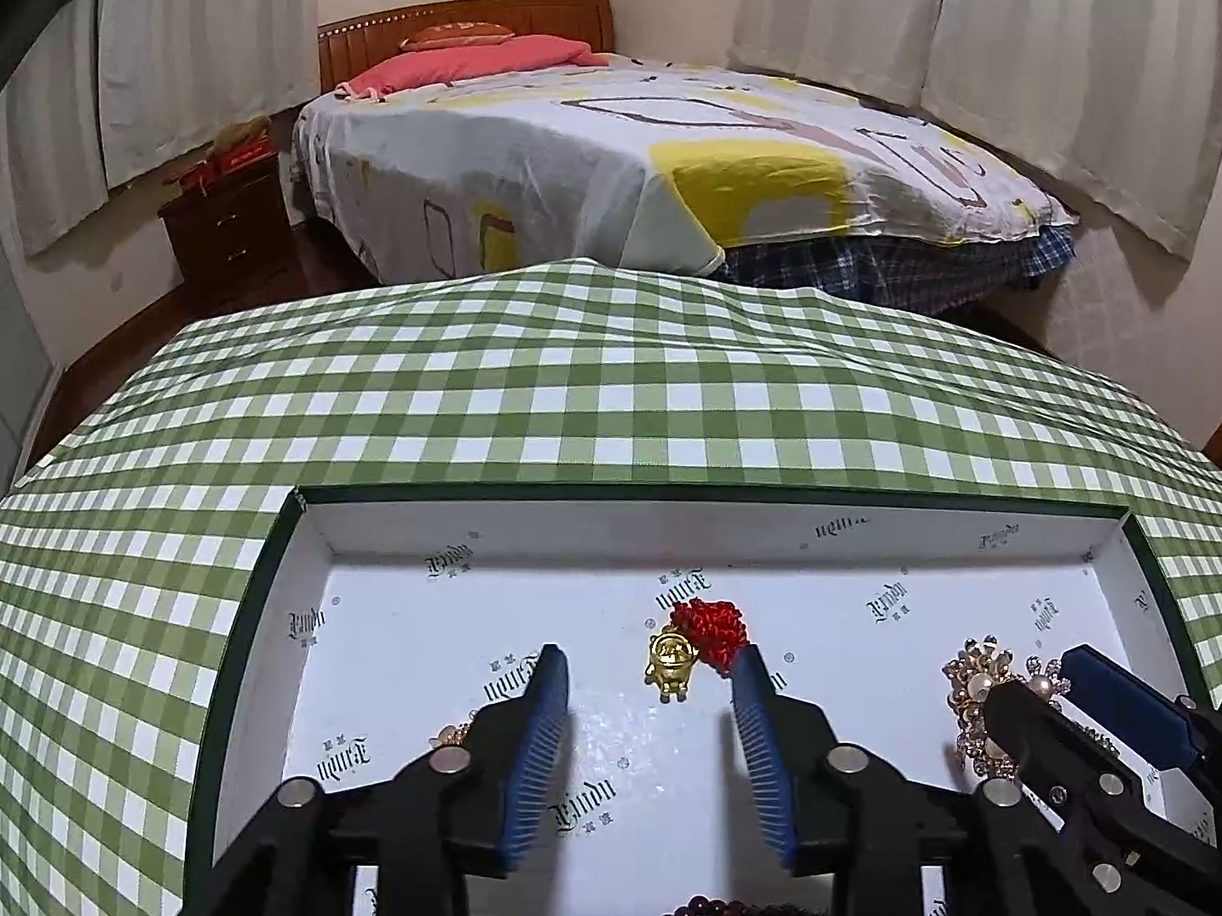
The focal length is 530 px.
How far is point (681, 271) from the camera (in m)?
0.34
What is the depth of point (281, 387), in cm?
21.5
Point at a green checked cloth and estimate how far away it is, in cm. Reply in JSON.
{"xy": [643, 401], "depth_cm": 21.5}
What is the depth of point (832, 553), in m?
0.17
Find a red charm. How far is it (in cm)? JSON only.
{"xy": [715, 628], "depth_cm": 15.0}
